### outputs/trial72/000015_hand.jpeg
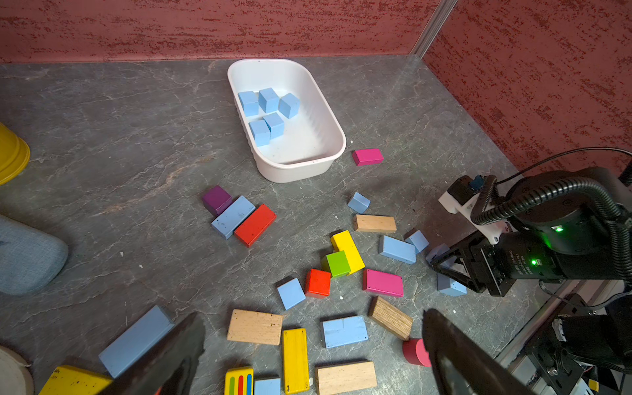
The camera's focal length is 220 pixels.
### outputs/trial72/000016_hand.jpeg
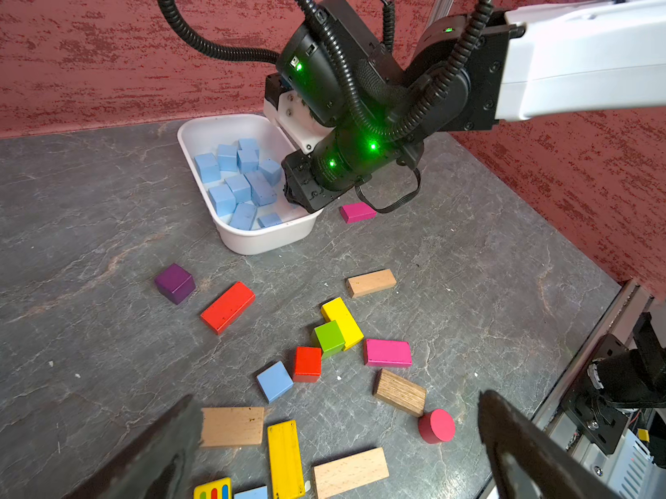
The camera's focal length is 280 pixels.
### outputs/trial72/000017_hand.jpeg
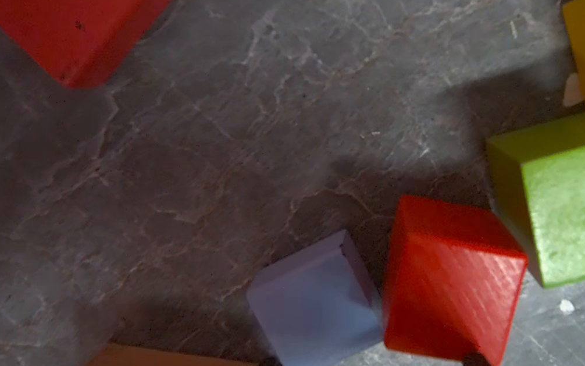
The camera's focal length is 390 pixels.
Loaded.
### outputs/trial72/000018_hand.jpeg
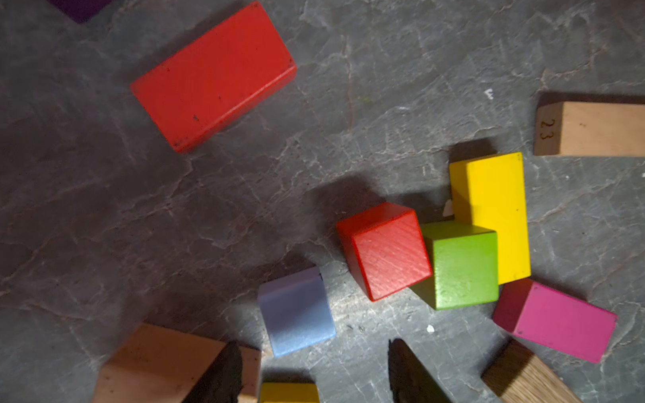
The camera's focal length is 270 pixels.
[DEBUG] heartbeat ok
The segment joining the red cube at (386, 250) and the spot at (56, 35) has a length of 16 cm.
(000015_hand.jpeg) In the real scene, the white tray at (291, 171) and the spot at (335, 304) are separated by 20 cm, point to point.
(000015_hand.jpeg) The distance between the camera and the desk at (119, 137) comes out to 36 cm.
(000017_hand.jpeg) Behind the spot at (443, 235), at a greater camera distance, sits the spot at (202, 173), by 4 cm.
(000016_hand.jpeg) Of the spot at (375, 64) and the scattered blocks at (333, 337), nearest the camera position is the spot at (375, 64).
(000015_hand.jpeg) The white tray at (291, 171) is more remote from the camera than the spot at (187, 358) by 26 cm.
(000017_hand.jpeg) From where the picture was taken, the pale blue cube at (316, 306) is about 11 cm away.
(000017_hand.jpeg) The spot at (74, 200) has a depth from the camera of 14 cm.
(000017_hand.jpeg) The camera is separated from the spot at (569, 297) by 11 cm.
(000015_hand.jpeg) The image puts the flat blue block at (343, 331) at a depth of 29 cm.
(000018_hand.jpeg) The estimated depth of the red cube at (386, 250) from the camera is 11 cm.
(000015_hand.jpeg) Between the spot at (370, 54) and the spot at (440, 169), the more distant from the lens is the spot at (370, 54).
